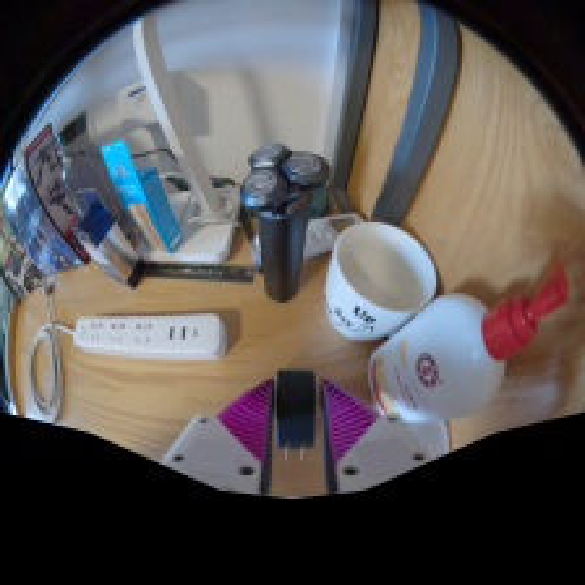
| further back: the spot at pixel (424, 254) or the spot at pixel (220, 126) | the spot at pixel (220, 126) |
| the spot at pixel (257, 450) depth estimate | 77 mm |
| measured distance the spot at pixel (252, 379) to the spot at pixel (424, 254) | 205 mm |
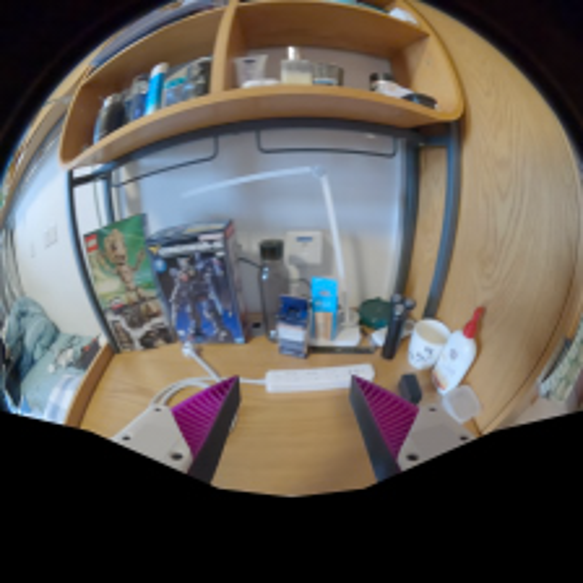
| further back: the spot at pixel (448, 331) or the spot at pixel (279, 238) | the spot at pixel (279, 238) |
| the spot at pixel (264, 152) depth estimate | 392 mm |
| measured distance the spot at pixel (308, 102) to the spot at pixel (147, 235) | 457 mm |
